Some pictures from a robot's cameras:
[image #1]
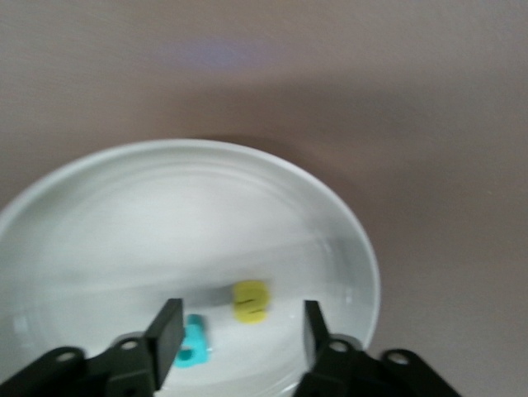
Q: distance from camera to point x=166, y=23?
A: 13.7 centimeters.
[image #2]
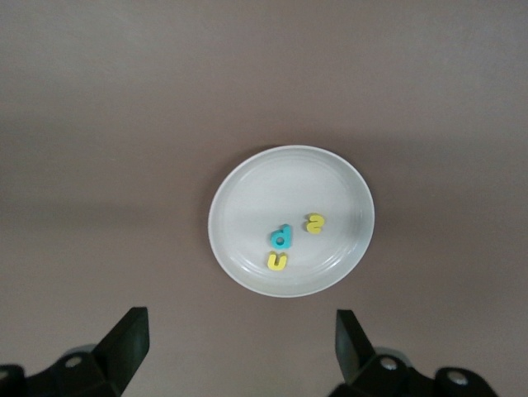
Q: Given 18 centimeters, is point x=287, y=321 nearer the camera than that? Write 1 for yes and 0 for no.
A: 0
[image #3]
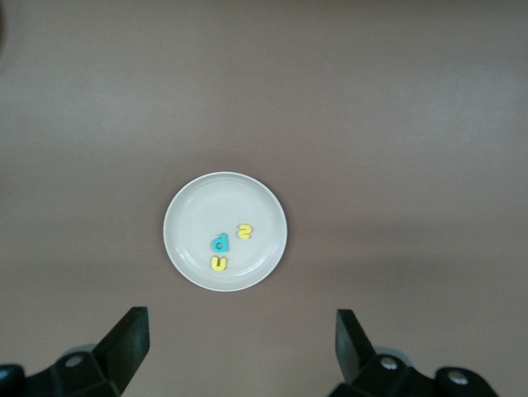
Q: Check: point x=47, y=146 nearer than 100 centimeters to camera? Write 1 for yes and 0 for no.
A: 1
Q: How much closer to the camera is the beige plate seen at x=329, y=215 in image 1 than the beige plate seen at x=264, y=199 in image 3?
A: 36.3 centimeters.
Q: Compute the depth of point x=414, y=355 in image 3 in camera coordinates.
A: 58.1 centimeters.
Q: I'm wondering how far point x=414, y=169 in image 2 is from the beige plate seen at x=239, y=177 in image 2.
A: 21.4 centimeters.
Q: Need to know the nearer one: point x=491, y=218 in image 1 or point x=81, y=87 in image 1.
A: Point x=81, y=87 in image 1.
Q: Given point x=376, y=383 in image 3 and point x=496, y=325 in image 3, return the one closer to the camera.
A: Point x=376, y=383 in image 3.
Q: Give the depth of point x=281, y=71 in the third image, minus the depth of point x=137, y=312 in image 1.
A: 32.9 centimeters.
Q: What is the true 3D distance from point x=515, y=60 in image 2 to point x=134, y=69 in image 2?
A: 41.5 centimeters.
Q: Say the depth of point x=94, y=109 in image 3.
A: 50.7 centimeters.
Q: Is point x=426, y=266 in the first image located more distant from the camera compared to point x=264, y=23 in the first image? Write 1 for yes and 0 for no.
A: 1
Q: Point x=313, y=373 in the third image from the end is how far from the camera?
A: 9.4 centimeters.
